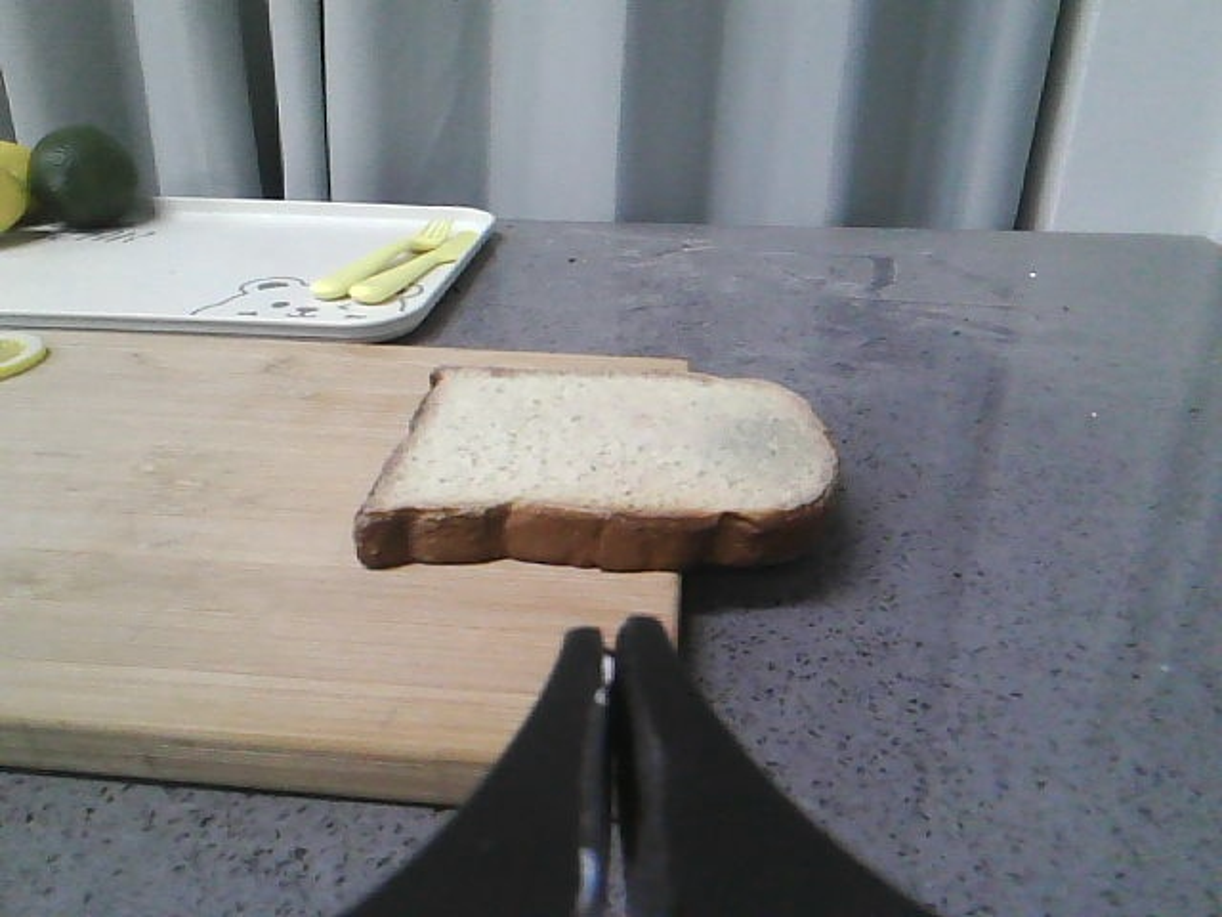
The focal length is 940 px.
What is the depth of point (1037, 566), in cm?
29.6
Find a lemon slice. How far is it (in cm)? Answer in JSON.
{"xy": [31, 354], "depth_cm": 39.5}
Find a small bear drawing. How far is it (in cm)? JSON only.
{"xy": [264, 297], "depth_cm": 52.7}
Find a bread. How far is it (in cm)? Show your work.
Pixel: (579, 469)
Opposite edges: (385, 467), (838, 474)
Span in pixels = sqrt((838 - 385)^2 + (474 - 467)^2) = 453 px
Real span ≈ 13.5 cm
Distance = focal length * real span / span in pixels = 940 * 13.5 / 453 = 28.0 cm
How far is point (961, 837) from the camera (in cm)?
20.2
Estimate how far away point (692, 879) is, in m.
0.06
